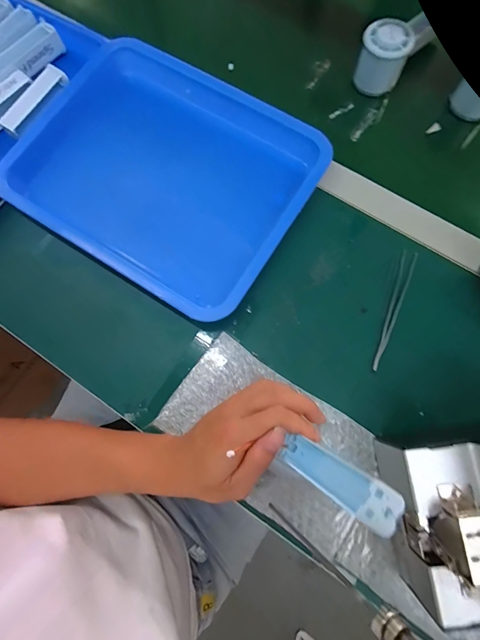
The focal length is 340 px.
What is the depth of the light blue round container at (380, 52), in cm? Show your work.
Edge pixels: (395, 18), (367, 95)
Actual span ~ 10.4 cm
Apparent span = sqrt((395 - 367)**2 + (95 - 18)**2) = 82 px
Depth = focal length * actual span / apparent span = 340 * 10.4 / 82 = 43.1 cm
